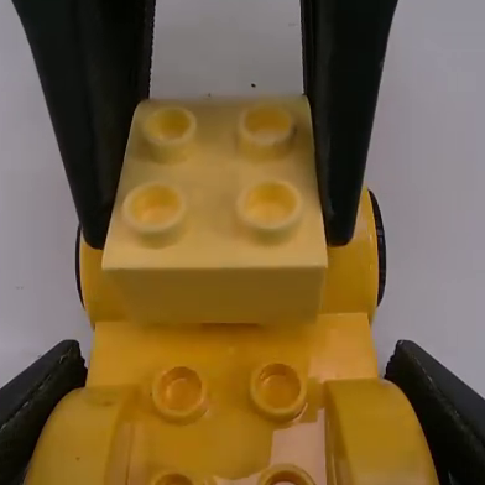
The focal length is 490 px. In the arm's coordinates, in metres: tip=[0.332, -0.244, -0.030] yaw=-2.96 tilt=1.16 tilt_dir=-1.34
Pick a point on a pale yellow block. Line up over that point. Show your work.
Pale yellow block: at (215, 287)
Spot straight below the gripper: (232, 370)
Offset right in the picture ≈ 0.000 m
Offset up in the picture ≈ 0.004 m
Picture right, in the arm's axes = (cos(yaw), sin(yaw)) = (cos(-2.96), sin(-2.96)) = (-0.984, -0.181)
Picture up, in the arm's axes = (-sin(yaw), cos(yaw)) = (0.181, -0.984)
Move = offset right * picture right + offset up * picture up = 0.000 * (-0.984, -0.181) + 0.004 * (0.181, -0.984) = (0.001, -0.004) m
Target = tip + move = (0.332, -0.244) + (0.001, -0.004) = (0.333, -0.248) m
Length of the move = sqrt(0.001^2 + (-0.004)^2) = 0.004 m
Already lined up (within 0.02 m)? 0.004 < 0.02, so yes
